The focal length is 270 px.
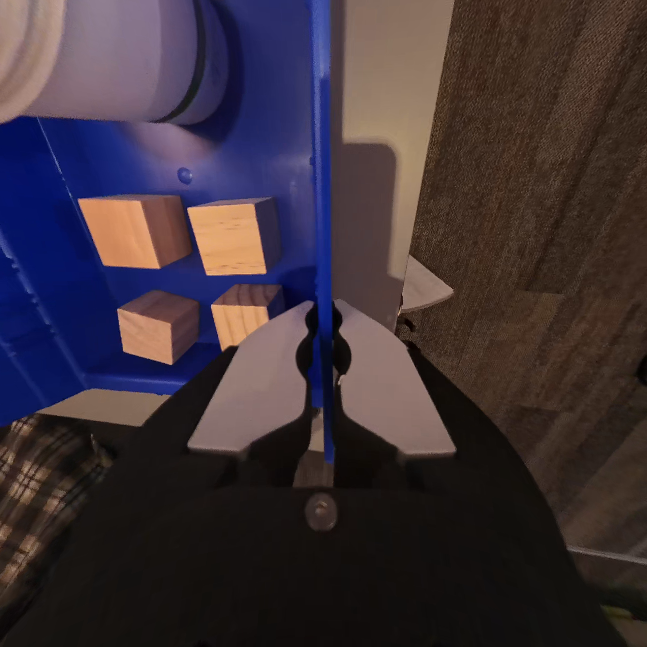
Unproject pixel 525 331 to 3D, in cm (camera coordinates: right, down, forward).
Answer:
(73.0, 3.0, 98.0)

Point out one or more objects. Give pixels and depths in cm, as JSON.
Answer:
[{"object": "dark floor", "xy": [543, 175], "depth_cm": 75.8}]

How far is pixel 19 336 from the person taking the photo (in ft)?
0.57

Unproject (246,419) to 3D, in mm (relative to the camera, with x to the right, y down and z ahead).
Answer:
(-20, 25, 69)

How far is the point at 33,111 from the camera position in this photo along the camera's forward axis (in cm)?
7.9

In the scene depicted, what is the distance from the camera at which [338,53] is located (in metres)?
0.14

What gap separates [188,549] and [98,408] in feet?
1.19

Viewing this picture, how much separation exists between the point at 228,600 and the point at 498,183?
1010 mm

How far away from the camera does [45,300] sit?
185 mm

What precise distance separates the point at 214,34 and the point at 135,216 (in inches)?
3.83

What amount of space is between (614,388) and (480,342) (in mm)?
545

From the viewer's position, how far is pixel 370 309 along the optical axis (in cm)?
20.8

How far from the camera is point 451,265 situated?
2.982 feet

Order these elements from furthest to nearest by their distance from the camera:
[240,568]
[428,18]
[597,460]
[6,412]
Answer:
[597,460], [6,412], [428,18], [240,568]

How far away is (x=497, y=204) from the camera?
807 mm

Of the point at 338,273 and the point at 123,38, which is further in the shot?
the point at 338,273

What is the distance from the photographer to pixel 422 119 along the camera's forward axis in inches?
5.89

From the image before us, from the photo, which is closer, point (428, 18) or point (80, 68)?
point (80, 68)
